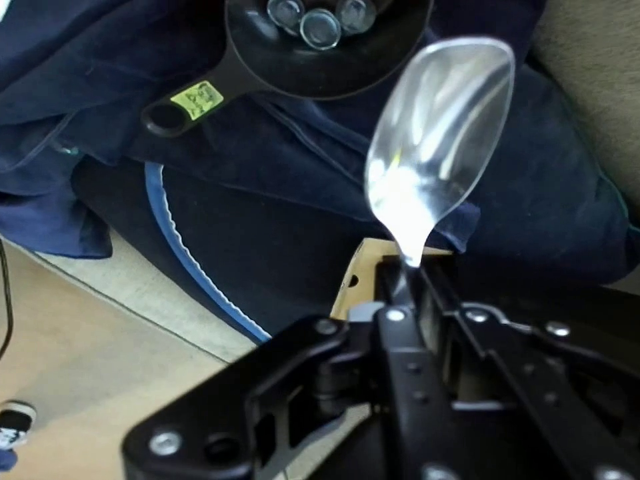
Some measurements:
Q1. Check which of the black pan at (348, 80) and the spot at (629, 361) is farther from the camera. Use a full sentence.
A1. Of the two, the black pan at (348, 80) and the spot at (629, 361), the farther is the black pan at (348, 80).

Q2. whether the silver spoon is farther from the viewer than the spot at (180, 238)
A2. no

